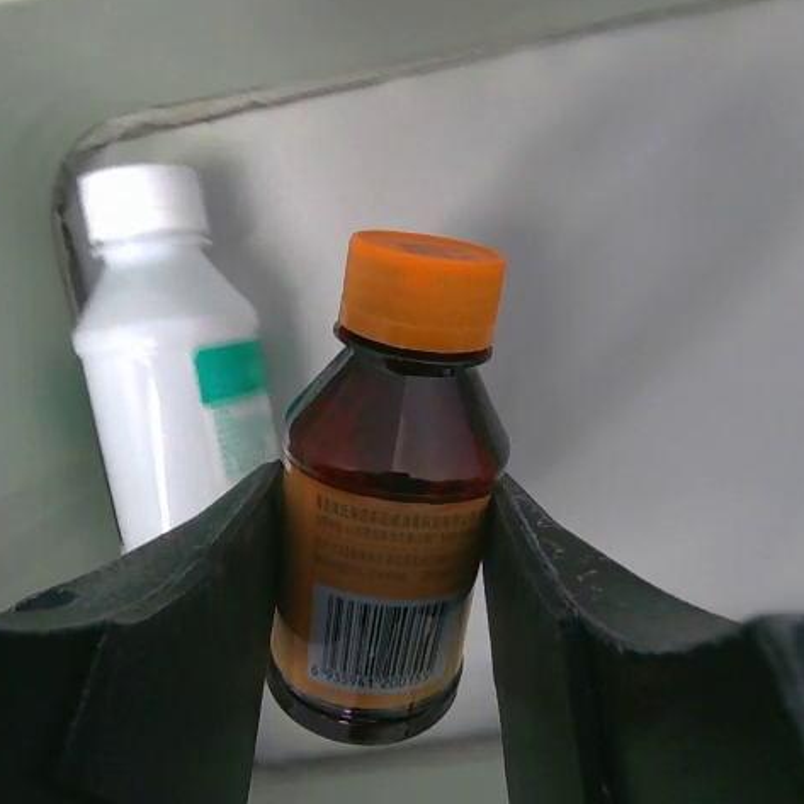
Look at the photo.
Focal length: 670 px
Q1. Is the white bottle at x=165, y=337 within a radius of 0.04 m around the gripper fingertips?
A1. no

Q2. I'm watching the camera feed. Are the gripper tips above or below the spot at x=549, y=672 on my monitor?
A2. above

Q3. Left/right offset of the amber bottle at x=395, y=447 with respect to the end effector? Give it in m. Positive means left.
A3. -0.003

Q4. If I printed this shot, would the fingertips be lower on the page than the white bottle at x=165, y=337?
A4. yes

